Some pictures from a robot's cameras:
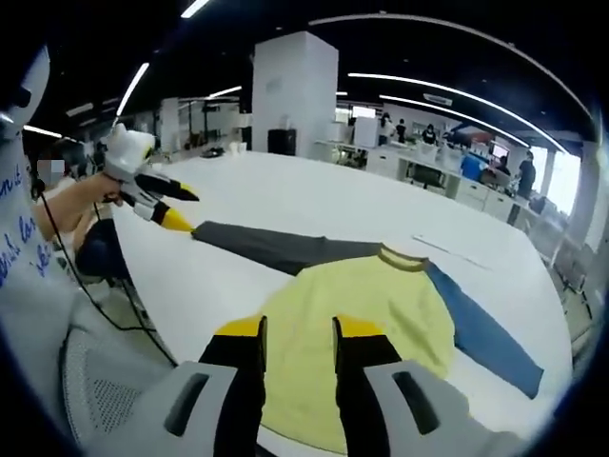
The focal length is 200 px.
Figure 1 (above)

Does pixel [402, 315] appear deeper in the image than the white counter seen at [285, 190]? no
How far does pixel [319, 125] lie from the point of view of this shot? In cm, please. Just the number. 282.5
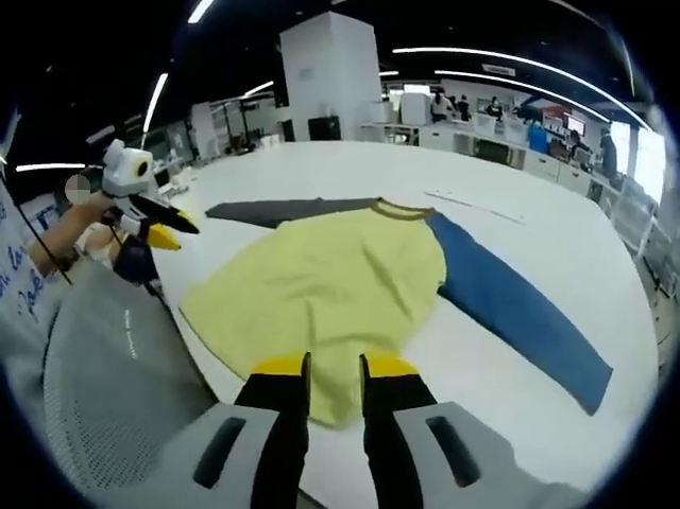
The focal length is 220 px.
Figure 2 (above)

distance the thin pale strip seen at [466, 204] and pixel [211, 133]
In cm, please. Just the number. 617.3
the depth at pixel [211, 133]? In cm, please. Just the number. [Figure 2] 453.7
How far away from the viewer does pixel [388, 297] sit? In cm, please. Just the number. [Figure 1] 32.0
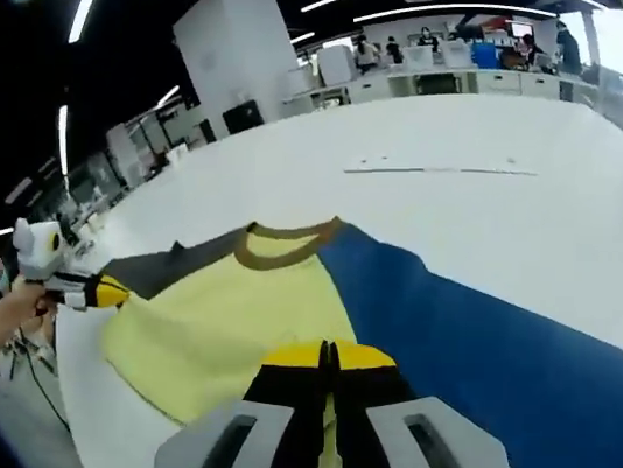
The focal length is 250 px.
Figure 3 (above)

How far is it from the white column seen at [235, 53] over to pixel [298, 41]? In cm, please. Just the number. 403.9
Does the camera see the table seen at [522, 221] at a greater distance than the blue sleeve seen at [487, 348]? yes
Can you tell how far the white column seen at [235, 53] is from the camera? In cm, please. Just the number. 211.4
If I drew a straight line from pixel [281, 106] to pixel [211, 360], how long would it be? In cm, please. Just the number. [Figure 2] 375.8
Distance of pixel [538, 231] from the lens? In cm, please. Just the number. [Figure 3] 15.7
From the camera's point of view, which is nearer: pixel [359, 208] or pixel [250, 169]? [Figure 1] pixel [359, 208]
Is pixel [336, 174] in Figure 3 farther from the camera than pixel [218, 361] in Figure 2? yes
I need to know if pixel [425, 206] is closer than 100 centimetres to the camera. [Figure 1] yes
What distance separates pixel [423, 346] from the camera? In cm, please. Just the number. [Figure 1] 22.2
